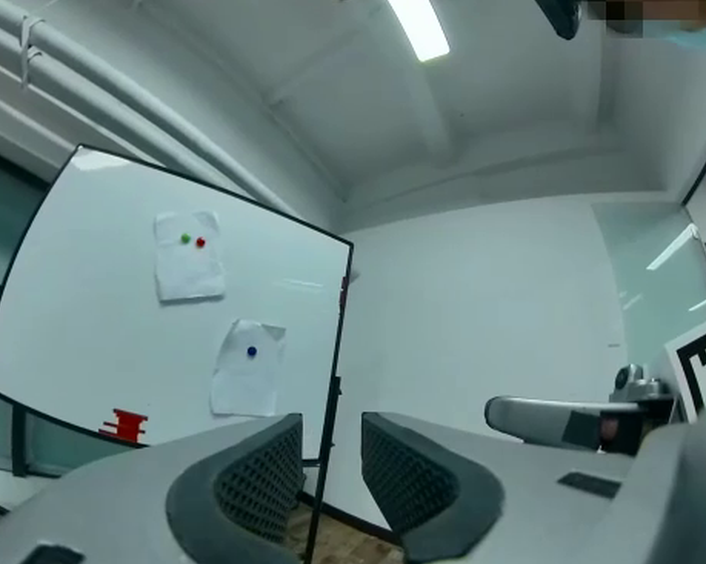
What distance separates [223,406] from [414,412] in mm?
1206

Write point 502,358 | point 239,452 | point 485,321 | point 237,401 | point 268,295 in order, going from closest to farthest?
1. point 239,452
2. point 237,401
3. point 268,295
4. point 502,358
5. point 485,321

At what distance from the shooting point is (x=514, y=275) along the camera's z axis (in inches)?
54.25

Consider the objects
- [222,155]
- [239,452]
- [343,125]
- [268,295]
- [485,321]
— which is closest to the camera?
[239,452]

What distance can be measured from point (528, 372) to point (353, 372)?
1.18 metres

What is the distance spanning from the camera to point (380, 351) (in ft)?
5.42

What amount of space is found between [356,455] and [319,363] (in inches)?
43.79

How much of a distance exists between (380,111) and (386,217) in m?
0.99

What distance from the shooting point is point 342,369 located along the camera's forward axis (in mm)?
1743

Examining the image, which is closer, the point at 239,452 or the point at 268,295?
the point at 239,452

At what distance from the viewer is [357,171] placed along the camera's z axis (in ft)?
8.39

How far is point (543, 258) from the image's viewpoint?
130.7 cm

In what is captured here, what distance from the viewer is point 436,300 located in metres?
1.60

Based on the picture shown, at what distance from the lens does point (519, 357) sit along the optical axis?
1.18 m

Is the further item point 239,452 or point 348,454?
point 348,454

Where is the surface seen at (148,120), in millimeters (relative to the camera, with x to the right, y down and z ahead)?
(-881, -745, 698)

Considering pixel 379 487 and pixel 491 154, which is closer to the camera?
pixel 379 487

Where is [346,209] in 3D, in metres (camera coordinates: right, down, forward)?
(-0.064, -0.825, 2.595)

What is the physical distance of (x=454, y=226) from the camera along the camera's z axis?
1767 millimetres

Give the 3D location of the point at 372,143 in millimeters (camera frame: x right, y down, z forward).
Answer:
(217, -1411, 2200)

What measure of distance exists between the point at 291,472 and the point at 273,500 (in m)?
0.02

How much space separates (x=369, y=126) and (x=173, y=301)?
2.24 m

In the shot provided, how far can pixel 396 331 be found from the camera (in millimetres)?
1658
